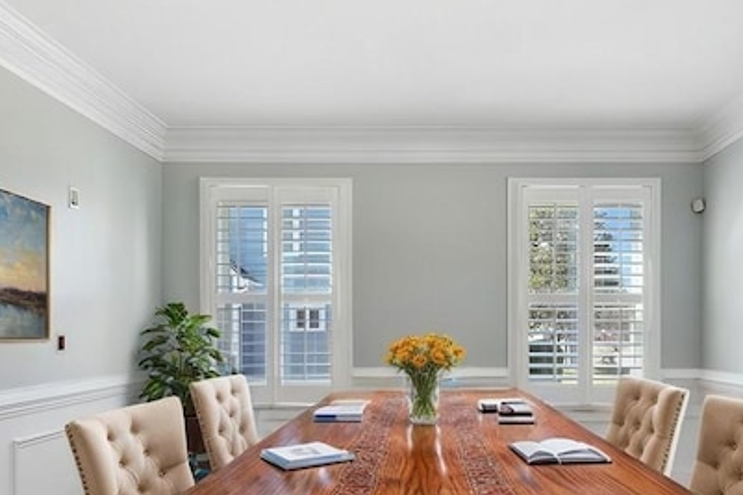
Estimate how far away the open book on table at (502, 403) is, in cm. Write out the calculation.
Edges: (477, 405), (528, 405)
Actual span ≈ 24.1 cm
Span in the image = 528 - 477 = 51 px
Focal length ≈ 620 px
Distance = focal length × actual span / span in the image = 620 × 24.1 / 51 = 293.0 cm
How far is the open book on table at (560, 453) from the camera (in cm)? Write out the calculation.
Edges: (511, 451), (602, 451)
Actual span ≈ 27.5 cm
Span in the image = 602 - 511 = 91 px
Distance = focal length × actual span / span in the image = 620 × 27.5 / 91 = 187.4 cm
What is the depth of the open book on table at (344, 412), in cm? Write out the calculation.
Edges: (313, 411), (365, 411)
Actual span ≈ 22.1 cm
Span in the image = 365 - 313 = 52 px
Distance = focal length × actual span / span in the image = 620 × 22.1 / 52 = 263.5 cm
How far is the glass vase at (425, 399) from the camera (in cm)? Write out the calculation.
Edges: (423, 375), (425, 424)
Actual span ≈ 19.6 cm
Span in the image = √((425 - 423)² + (424 - 375)²) = 49 px
Distance = focal length × actual span / span in the image = 620 × 19.6 / 49 = 248.0 cm
